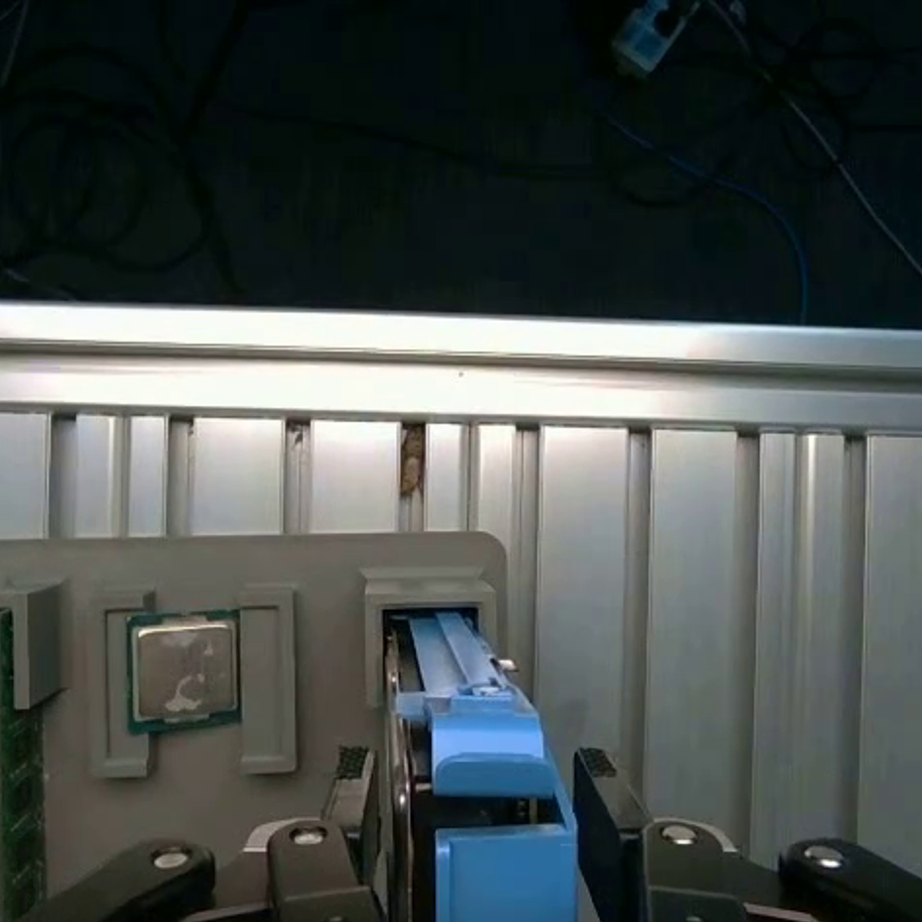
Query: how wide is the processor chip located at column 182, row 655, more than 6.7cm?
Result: no
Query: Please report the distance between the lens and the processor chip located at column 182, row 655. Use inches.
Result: 9.7in from the camera.
